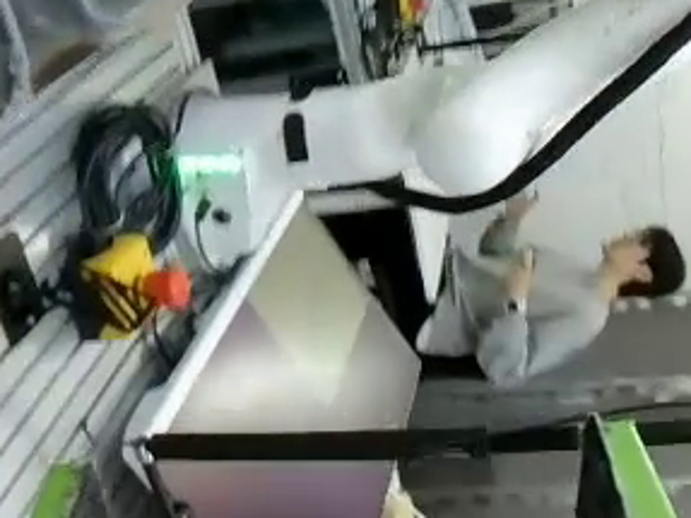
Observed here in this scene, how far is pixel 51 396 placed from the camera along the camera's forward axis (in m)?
0.739

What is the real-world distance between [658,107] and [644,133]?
0.132 meters

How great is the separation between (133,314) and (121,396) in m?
0.123

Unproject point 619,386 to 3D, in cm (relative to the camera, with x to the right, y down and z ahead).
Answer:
(116.4, 54.3, 355.9)

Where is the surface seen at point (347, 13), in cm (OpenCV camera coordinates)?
(0.8, -56.7, 196.7)

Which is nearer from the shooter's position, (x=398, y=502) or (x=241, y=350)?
(x=241, y=350)

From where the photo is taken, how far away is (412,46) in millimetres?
2333

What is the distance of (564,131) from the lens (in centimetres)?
85.4

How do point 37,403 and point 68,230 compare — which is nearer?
point 37,403

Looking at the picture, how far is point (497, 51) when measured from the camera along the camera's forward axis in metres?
2.763

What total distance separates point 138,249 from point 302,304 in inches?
15.28

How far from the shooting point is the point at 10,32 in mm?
366

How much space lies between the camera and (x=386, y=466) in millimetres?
1182

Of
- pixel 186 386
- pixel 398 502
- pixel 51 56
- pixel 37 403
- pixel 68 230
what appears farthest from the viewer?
pixel 398 502

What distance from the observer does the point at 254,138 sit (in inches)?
37.19

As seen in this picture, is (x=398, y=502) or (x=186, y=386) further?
(x=398, y=502)

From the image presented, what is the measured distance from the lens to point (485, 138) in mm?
854

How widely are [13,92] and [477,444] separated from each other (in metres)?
0.404

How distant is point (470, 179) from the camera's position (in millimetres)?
875

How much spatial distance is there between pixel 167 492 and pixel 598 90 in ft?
1.813

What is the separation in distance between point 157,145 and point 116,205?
9.1 cm

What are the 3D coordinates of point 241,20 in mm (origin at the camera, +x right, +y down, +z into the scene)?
(-281, -651, 2316)

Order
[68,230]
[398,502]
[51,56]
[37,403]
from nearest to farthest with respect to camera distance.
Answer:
[51,56] → [37,403] → [68,230] → [398,502]
